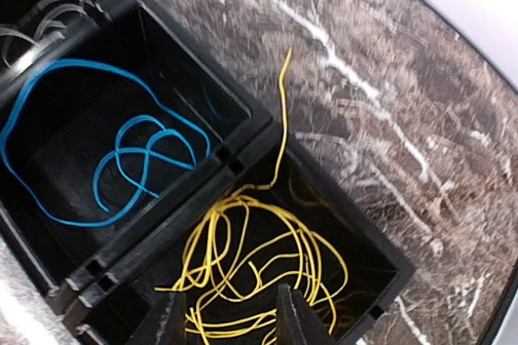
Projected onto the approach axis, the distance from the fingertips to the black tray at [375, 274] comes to 6.8 centimeters.
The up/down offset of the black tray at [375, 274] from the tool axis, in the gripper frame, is 7.3 centimeters down.
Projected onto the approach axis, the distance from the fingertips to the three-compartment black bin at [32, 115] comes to 12.6 centimeters.
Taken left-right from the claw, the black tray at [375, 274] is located 8.6 centimeters right.
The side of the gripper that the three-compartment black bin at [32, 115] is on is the left.
